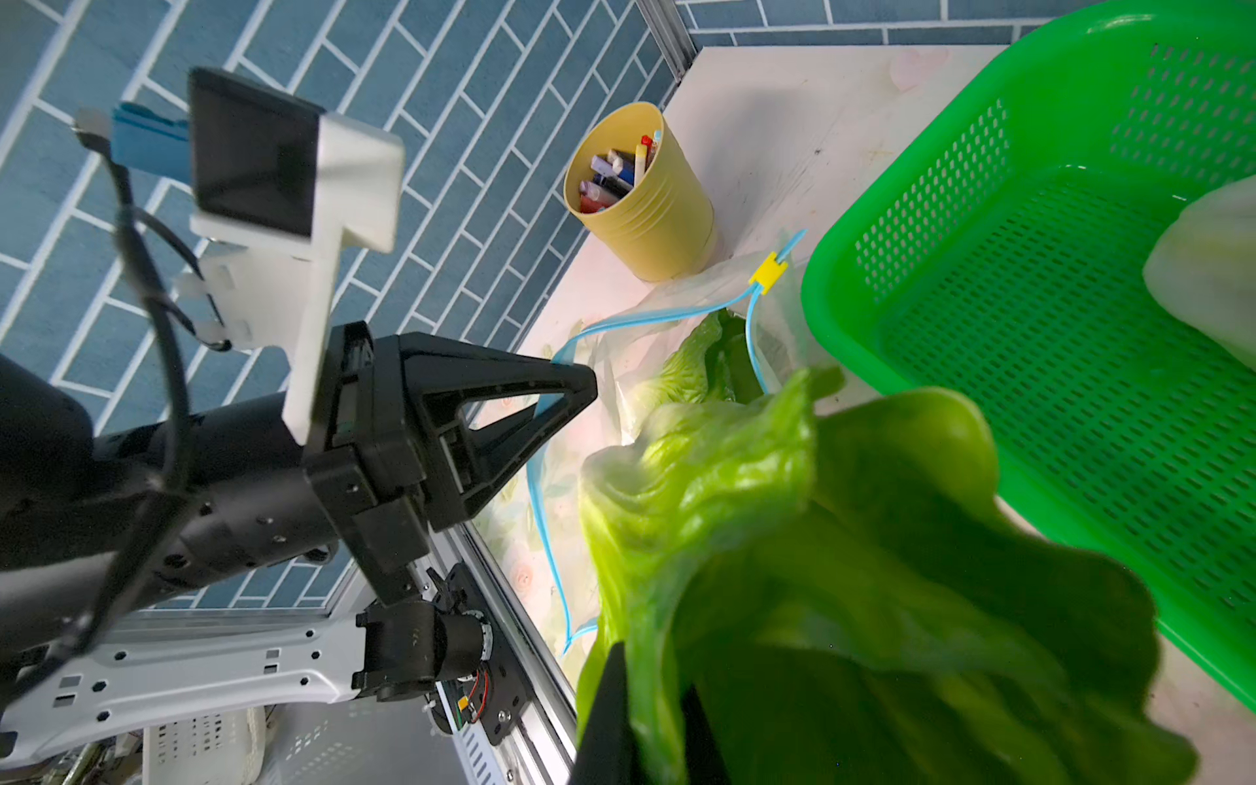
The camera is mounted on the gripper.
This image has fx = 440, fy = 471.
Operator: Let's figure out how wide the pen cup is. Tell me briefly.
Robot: Probably around 4 in.
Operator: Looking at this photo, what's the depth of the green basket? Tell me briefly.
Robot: 14 in.
